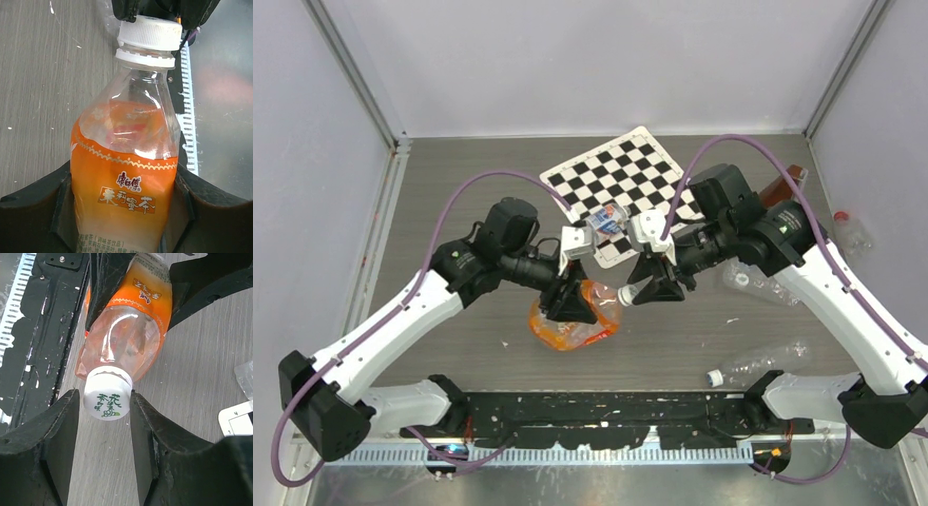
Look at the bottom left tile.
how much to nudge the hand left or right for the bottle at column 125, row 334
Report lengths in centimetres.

Right 1.4 centimetres

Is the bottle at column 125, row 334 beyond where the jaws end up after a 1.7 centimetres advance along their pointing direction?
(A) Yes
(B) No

(A) Yes

